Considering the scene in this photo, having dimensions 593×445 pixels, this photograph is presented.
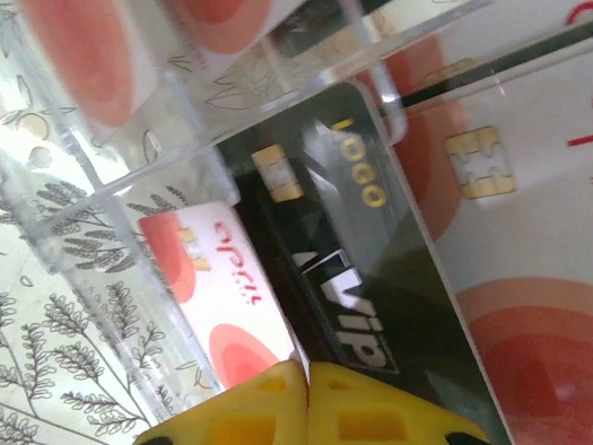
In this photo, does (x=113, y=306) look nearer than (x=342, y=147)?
No

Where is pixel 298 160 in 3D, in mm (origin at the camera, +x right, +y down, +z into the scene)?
(0, -11, 78)

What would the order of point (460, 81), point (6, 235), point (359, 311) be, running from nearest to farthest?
point (460, 81), point (359, 311), point (6, 235)

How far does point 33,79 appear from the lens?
0.440ft

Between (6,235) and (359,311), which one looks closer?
(359,311)

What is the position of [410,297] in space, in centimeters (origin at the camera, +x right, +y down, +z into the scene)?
(2.0, 1.3, 7.6)

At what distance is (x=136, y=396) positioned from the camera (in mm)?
155

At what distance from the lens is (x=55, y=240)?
0.142 metres

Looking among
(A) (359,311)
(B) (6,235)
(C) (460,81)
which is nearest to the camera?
(C) (460,81)

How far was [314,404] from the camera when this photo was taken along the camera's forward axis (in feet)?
0.237

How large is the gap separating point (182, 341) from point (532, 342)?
0.117 m

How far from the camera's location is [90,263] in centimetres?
14.6

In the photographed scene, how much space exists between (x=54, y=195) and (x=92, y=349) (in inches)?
2.08

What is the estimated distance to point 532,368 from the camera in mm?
77

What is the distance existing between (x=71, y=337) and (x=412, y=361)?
0.118 meters

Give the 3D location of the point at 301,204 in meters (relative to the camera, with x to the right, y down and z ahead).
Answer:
(0.001, -0.003, 0.083)

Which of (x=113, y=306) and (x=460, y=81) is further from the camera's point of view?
(x=113, y=306)

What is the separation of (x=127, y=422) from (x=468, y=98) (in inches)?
6.08

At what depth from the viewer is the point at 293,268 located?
3.64 inches

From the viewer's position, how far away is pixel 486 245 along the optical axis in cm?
7.0

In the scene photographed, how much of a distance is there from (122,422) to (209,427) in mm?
108

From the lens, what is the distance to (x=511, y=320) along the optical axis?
7.5cm

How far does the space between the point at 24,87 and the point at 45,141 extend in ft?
0.056
